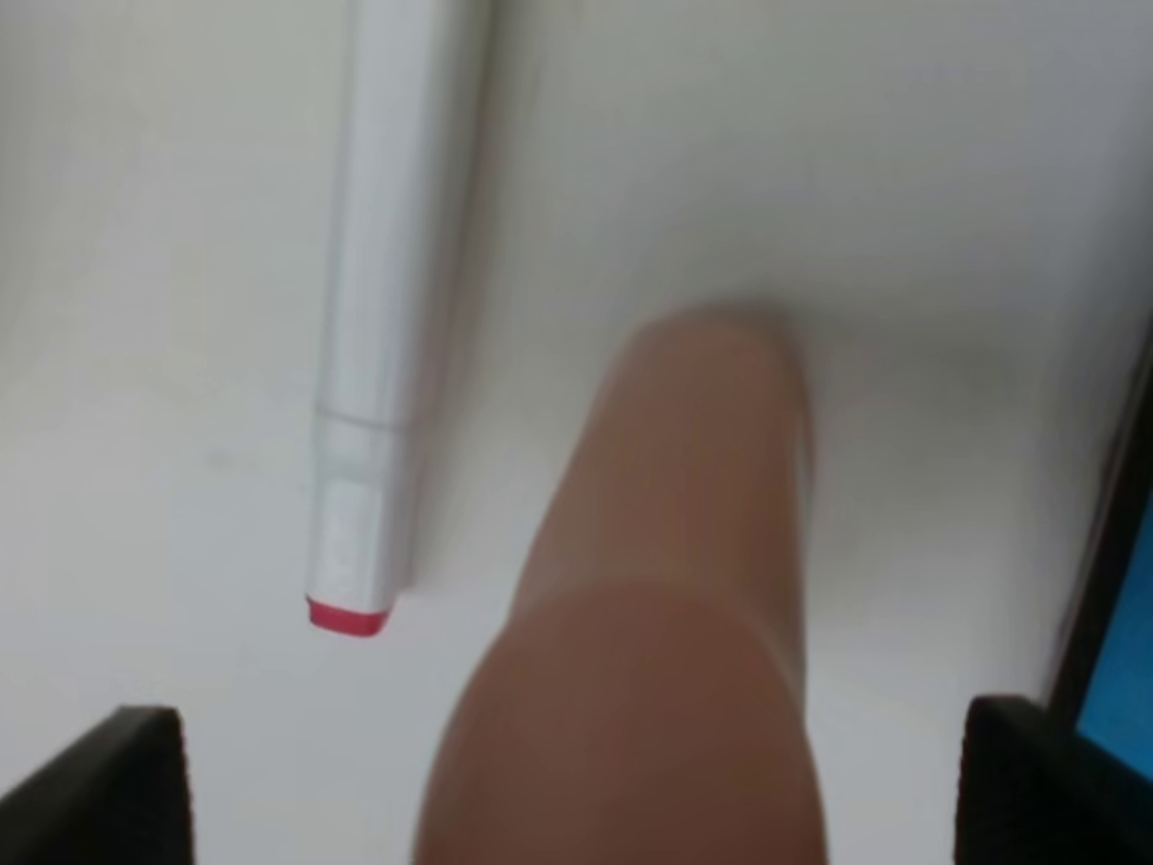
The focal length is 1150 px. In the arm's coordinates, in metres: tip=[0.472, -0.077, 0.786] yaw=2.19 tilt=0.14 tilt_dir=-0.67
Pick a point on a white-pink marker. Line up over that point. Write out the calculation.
White-pink marker: at (417, 48)
Going straight down, the gripper lands at: (618, 515)
Offset right in the picture ≈ -0.025 m
Offset up in the picture ≈ 0.066 m
Picture right, in the arm's axes = (cos(yaw), sin(yaw)) = (cos(2.19), sin(2.19)) = (-0.580, 0.814)
Picture up, in the arm's axes = (-sin(yaw), cos(yaw)) = (-0.814, -0.580)
Move = offset right × picture right + offset up × picture up = -0.025 × (-0.580, 0.814) + 0.066 × (-0.814, -0.580) = (-0.039, -0.059) m
Target = tip + move = (0.472, -0.077) + (-0.039, -0.059) = (0.433, -0.136) m
Distance to move = √((-0.039)² + (-0.059)²) = 0.071 m
Lined up already (within 0.02 m)? 0.071 ≥ 0.02, so no
